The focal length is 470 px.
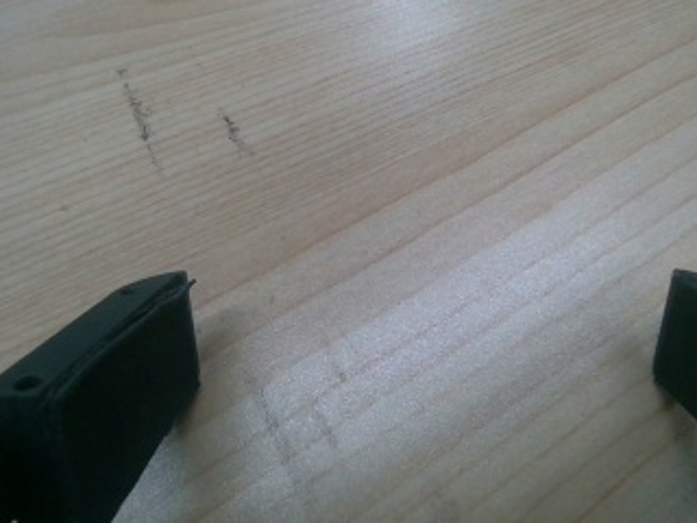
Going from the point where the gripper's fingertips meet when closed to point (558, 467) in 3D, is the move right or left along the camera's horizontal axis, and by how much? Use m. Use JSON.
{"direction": "right", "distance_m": 0.024}

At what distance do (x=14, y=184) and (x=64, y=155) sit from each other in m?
0.013

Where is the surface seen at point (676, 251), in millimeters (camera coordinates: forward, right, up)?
(104, 76, 2)

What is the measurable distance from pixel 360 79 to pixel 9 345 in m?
0.106

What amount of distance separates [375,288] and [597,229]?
55mm

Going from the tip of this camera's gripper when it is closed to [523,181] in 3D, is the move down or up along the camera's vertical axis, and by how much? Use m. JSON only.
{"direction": "up", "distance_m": 0.027}

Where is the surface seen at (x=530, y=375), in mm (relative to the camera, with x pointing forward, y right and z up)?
(94, 37, -23)

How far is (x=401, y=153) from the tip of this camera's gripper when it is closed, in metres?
0.036

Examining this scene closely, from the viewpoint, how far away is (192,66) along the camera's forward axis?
139mm

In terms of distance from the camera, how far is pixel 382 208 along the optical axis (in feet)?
0.374

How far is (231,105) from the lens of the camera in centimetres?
13.1

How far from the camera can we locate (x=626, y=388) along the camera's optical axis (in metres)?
0.092

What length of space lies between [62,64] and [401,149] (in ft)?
0.339

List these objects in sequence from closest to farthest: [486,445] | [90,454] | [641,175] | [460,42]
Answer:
[90,454]
[486,445]
[641,175]
[460,42]

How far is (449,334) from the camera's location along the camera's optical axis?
99 millimetres

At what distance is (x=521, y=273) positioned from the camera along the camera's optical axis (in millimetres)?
104

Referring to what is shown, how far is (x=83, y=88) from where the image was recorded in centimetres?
13.7

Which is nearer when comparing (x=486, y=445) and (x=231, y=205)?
(x=486, y=445)

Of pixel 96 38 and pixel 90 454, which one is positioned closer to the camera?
pixel 90 454

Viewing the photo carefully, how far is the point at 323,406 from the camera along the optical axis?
0.094m

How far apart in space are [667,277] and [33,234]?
14.7 cm

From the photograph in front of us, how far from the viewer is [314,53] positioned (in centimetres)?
13.9

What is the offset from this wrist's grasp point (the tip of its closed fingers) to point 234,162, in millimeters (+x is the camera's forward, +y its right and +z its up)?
(10, -45, 33)

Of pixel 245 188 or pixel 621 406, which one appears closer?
pixel 621 406

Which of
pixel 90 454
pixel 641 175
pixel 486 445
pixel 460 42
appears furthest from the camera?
pixel 460 42

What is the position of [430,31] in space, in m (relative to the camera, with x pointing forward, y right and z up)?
(0.140, 0.025, 0.069)
